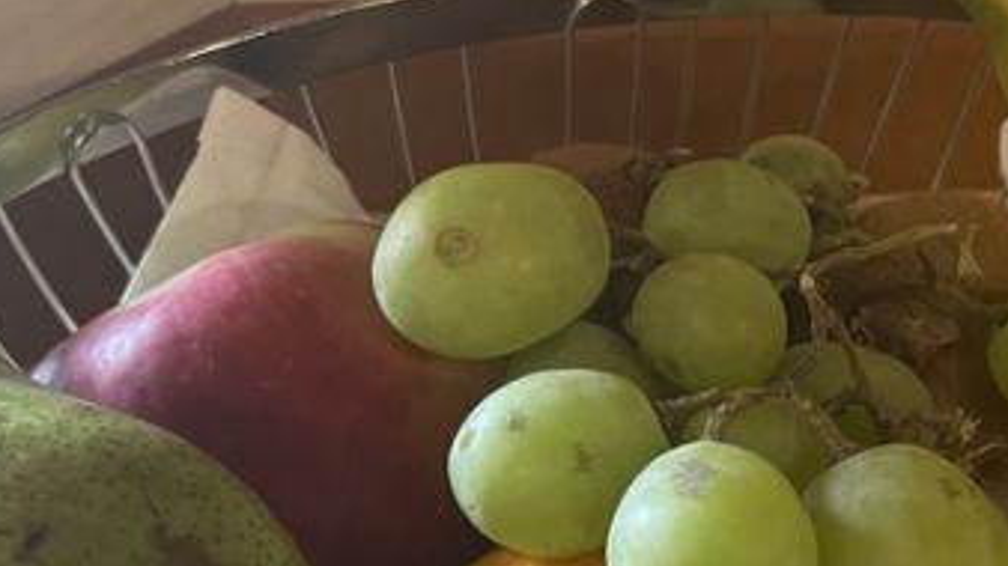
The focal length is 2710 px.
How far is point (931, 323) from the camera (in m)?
0.409
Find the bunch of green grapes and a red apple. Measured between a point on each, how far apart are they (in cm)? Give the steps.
Bunch of green grapes: at (732, 409), depth ≈ 36.9 cm
Red apple: at (302, 409), depth ≈ 39.7 cm
Gap in the image plane ≈ 6.2 cm
Depth gap = 39.7 − 36.9 = 2.8 cm
Distance = √(gap in the image plane² + depth gap²) = √(6.2² + 2.8²) = 6.8 cm
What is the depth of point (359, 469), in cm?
39.8
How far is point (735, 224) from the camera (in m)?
0.405
